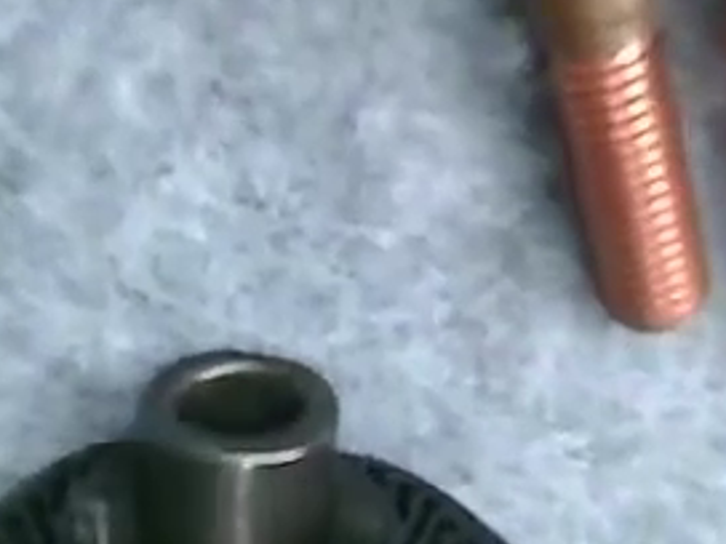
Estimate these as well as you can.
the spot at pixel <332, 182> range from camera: 10 cm
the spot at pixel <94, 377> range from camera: 11 cm
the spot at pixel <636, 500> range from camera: 12 cm
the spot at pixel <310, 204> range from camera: 10 cm
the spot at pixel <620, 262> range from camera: 10 cm
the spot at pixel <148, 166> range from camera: 10 cm
